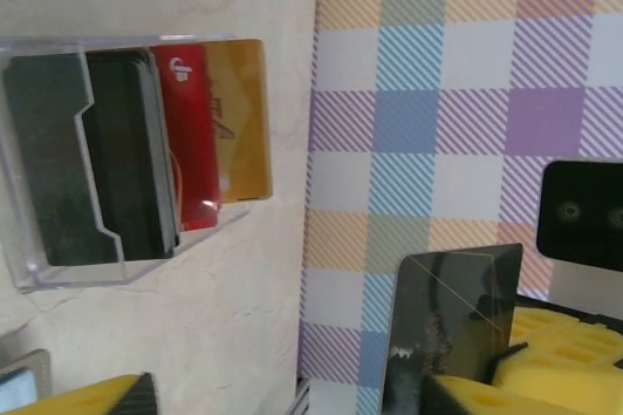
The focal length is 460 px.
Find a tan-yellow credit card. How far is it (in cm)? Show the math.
Location: (234, 60)
Endpoints: (233, 40), (250, 200)
Apparent span = √((250 - 233)² + (200 - 40)²) = 161 px
Real span ≈ 8.4 cm
Distance from the camera = focal length × real span / apparent span = 460 × 8.4 / 161 = 24.0 cm
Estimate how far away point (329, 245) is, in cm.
70.1
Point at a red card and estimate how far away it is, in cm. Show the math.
Location: (182, 62)
Endpoints: (177, 45), (209, 226)
Apparent span = √((209 - 177)² + (226 - 45)²) = 184 px
Real span ≈ 8.9 cm
Distance from the camera = focal length × real span / apparent span = 460 × 8.9 / 184 = 22.2 cm
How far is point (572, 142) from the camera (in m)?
0.588
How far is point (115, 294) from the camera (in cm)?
26.7
